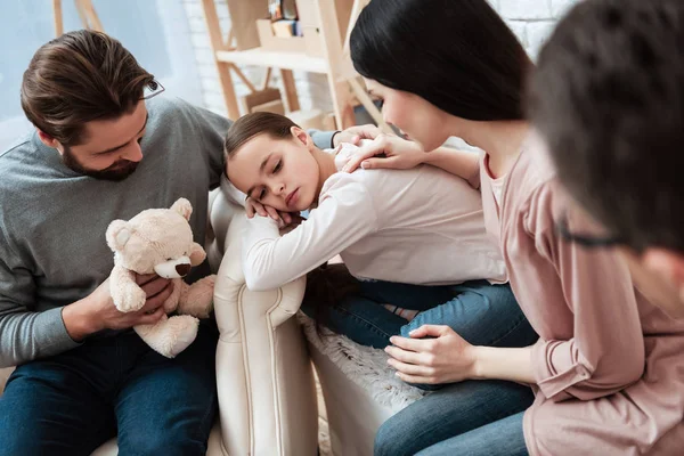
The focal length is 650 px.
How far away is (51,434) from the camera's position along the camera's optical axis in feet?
3.76

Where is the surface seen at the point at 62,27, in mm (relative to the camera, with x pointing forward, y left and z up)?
(2551, 1098, 785)

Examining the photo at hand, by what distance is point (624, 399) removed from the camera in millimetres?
847

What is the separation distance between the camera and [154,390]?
1.21 meters

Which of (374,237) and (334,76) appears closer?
(374,237)

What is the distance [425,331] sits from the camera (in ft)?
3.51

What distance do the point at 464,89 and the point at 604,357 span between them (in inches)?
15.8

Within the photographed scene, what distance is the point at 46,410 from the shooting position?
1177 mm

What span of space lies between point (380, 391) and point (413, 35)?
624 mm

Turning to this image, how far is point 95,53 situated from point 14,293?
488 millimetres

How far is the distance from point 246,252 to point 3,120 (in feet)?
6.78

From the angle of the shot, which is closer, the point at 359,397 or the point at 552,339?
the point at 552,339

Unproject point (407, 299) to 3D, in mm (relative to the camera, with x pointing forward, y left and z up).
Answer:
(1225, -123, -134)

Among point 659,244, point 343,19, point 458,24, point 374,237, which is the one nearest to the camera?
point 659,244

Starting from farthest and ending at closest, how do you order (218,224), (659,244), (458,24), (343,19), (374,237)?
(343,19)
(218,224)
(374,237)
(458,24)
(659,244)

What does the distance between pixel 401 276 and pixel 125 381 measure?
582 millimetres

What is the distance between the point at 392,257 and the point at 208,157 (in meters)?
0.52

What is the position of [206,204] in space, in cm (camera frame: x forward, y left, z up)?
(145, 30, 5)

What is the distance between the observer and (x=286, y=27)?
7.76 feet

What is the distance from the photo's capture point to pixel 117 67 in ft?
3.84

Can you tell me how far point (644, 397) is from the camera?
831 millimetres

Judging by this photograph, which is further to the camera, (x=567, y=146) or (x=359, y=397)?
(x=359, y=397)

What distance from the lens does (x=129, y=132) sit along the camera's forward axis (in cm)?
121
